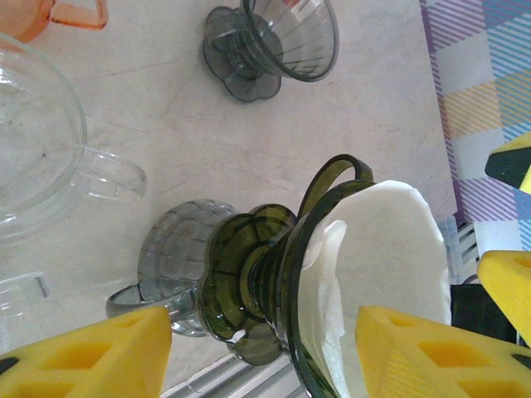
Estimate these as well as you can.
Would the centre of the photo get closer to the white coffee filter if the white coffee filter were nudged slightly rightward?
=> no
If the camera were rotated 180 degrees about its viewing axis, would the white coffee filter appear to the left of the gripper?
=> yes
